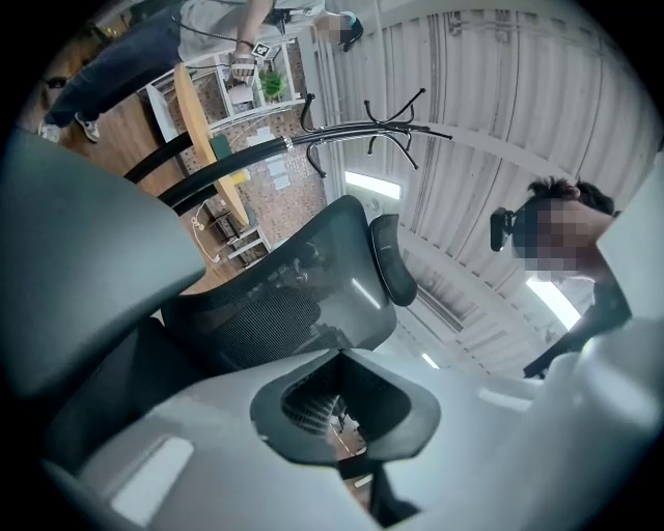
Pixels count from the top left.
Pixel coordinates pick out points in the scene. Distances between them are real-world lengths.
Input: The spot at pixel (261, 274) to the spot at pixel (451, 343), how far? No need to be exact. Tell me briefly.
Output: The distance is about 3497 mm.
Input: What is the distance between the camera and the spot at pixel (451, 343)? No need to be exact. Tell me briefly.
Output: The spot at pixel (451, 343) sits about 2407 mm away.
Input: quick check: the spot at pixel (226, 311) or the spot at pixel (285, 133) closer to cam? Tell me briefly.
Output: The spot at pixel (226, 311) is nearer.
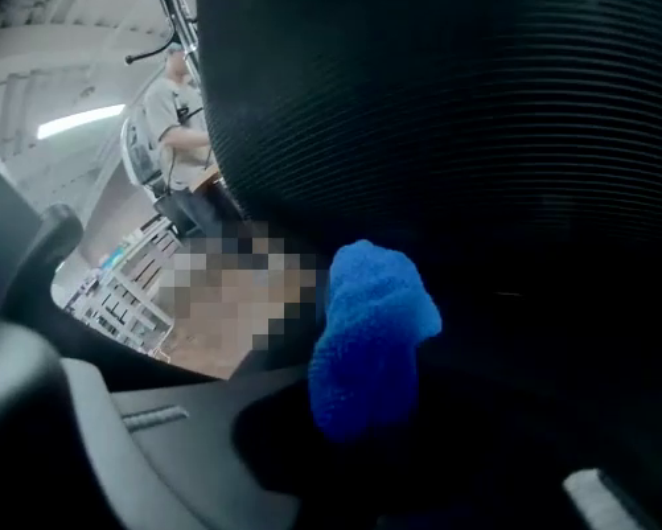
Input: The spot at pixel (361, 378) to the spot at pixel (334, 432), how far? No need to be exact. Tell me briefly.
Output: The distance is about 27 mm.
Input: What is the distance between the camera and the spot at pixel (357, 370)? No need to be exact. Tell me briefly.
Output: The spot at pixel (357, 370) sits about 67 mm away.
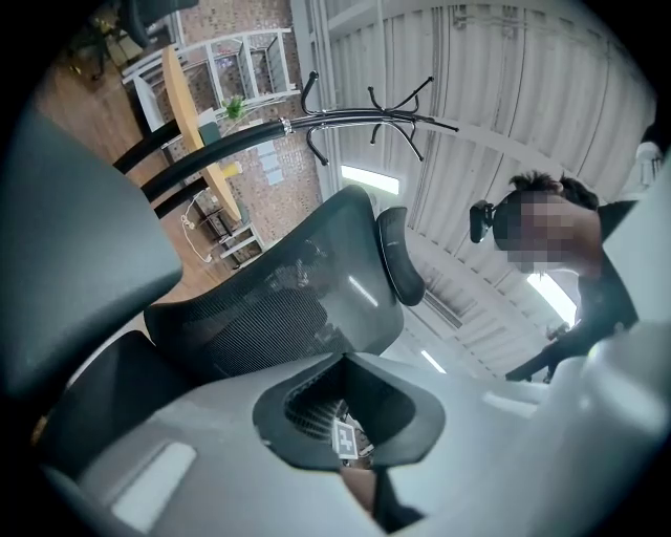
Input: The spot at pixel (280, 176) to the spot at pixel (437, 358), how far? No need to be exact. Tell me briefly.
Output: The distance is about 4625 mm.
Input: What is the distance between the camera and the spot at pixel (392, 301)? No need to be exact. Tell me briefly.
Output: The spot at pixel (392, 301) sits about 478 mm away.
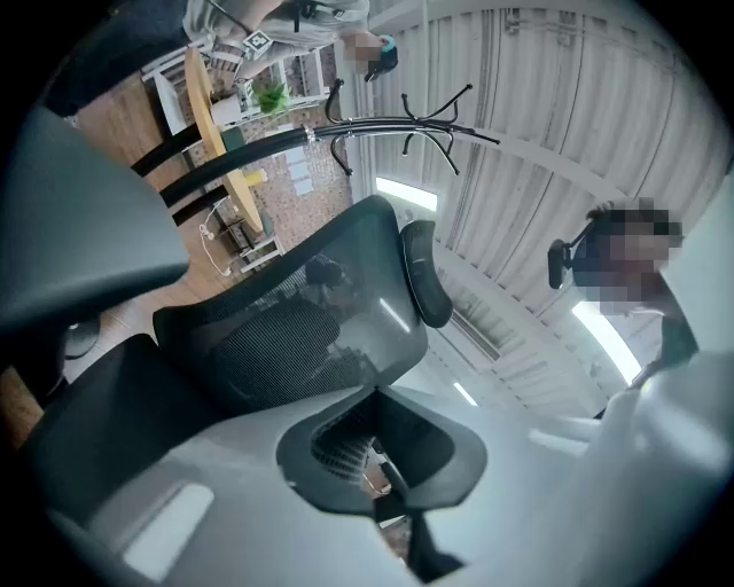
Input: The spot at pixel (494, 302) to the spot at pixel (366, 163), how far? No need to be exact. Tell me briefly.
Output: The distance is about 2622 mm.
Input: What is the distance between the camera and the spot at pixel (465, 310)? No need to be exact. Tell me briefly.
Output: The spot at pixel (465, 310) sits about 2558 mm away.
